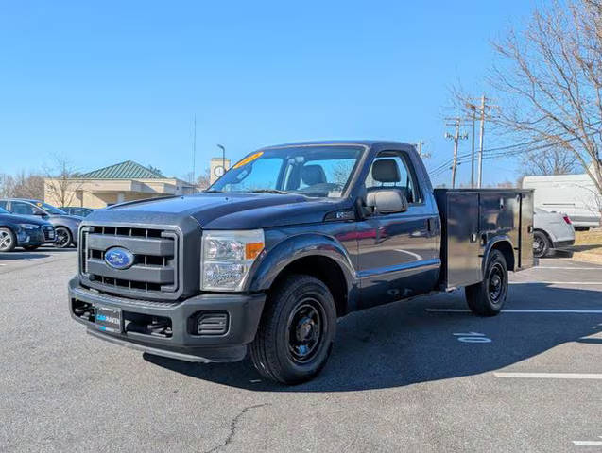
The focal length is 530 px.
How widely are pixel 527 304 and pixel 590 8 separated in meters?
9.60

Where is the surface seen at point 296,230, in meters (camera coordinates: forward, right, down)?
(3.97, -0.04, 0.03)

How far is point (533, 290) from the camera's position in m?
9.19

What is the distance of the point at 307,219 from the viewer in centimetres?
409

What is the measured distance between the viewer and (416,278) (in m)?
5.32

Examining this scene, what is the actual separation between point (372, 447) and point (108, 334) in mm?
2064

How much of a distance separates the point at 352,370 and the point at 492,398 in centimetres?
114

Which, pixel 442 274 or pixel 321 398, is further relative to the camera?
pixel 442 274

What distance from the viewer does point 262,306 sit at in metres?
3.65

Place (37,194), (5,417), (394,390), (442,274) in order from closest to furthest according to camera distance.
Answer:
(5,417)
(394,390)
(442,274)
(37,194)

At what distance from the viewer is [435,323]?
6422mm

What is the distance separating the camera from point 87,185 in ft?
149

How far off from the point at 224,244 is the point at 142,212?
72 cm

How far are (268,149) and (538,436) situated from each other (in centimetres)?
367

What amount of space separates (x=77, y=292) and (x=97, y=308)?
377 millimetres

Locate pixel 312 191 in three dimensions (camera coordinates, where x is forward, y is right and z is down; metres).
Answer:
(4.80, 0.10, -0.32)

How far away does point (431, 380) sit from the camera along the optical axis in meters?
4.26

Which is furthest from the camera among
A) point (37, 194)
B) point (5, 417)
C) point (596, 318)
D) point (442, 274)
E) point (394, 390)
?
point (37, 194)

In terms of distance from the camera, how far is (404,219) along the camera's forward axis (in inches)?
200

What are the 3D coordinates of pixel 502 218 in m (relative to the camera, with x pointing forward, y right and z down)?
(6.83, 2.58, -0.10)

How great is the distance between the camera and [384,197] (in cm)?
447

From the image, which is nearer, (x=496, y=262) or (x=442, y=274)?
(x=442, y=274)

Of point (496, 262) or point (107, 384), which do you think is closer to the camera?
point (107, 384)
